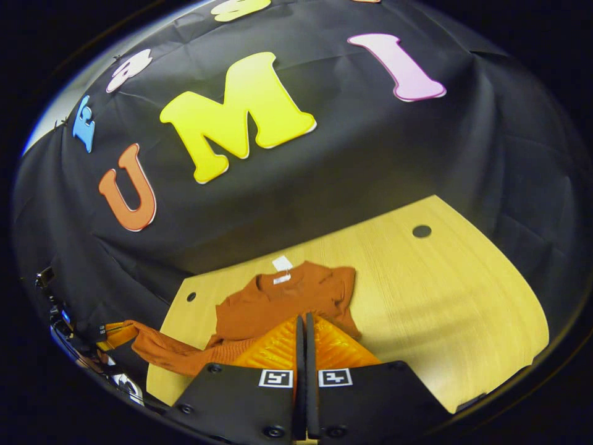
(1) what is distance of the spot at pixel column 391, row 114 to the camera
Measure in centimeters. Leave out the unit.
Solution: 39.3
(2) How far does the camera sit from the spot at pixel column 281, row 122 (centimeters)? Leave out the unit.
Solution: 42.2
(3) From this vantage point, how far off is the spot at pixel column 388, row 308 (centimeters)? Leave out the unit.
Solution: 34.7
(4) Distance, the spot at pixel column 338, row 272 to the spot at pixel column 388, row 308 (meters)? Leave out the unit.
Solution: 0.169
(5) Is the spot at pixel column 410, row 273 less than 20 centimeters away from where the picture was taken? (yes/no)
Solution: no
